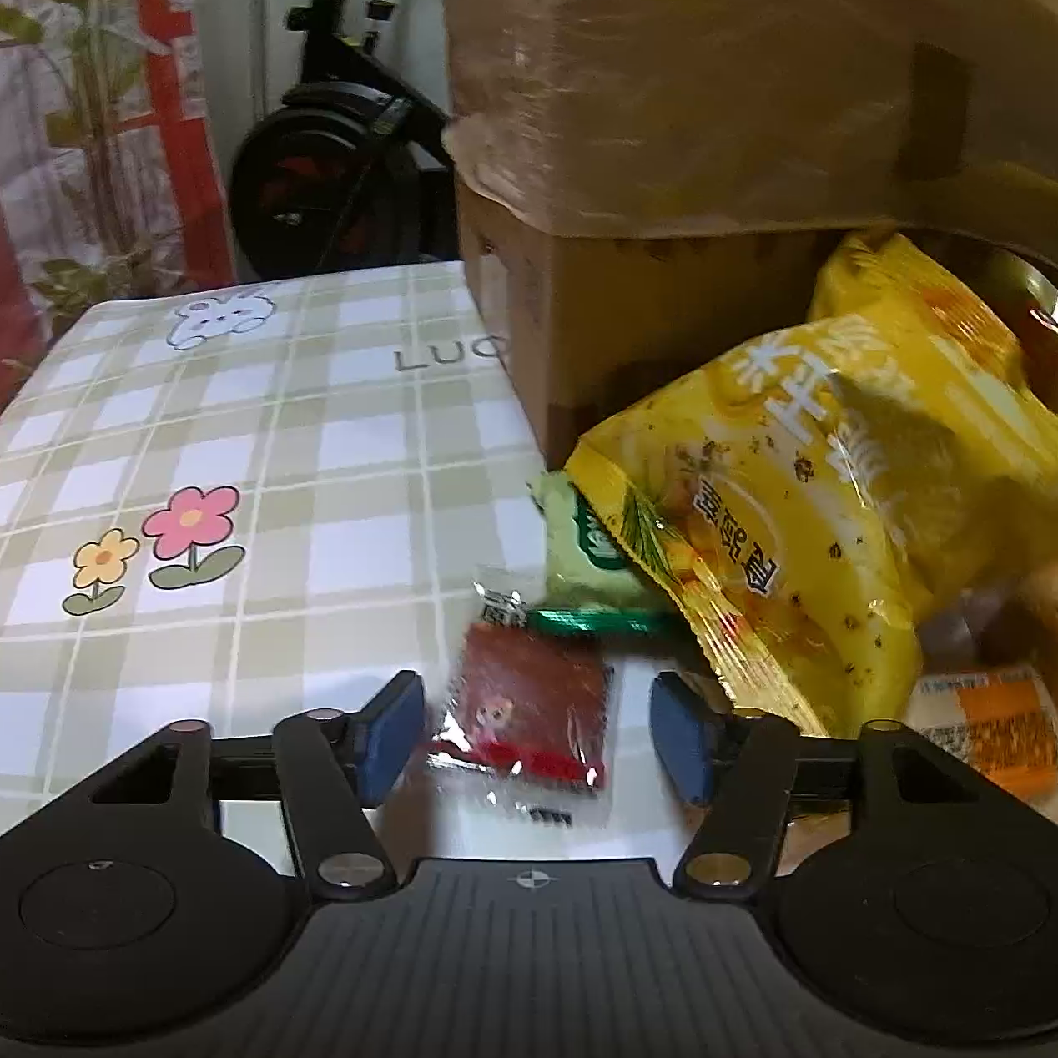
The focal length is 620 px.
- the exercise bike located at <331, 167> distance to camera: 99 centimetres
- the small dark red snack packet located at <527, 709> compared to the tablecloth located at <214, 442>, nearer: the small dark red snack packet
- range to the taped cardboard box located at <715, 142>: 14 centimetres
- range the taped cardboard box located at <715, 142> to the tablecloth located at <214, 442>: 24 centimetres
